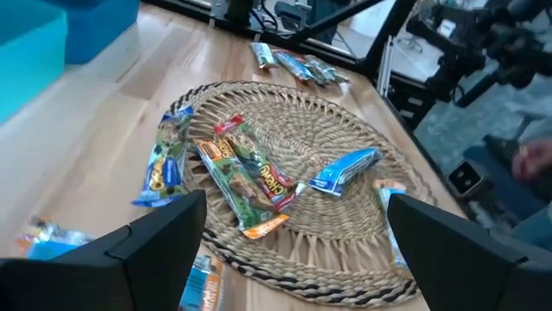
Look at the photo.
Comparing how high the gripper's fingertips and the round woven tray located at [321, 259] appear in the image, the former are higher.
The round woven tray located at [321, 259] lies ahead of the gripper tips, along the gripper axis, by 102 mm.
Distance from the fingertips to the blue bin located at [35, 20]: 377 mm.
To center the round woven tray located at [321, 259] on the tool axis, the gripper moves 27 mm to the right and 111 mm down.
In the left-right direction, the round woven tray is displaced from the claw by 27 mm to the right.
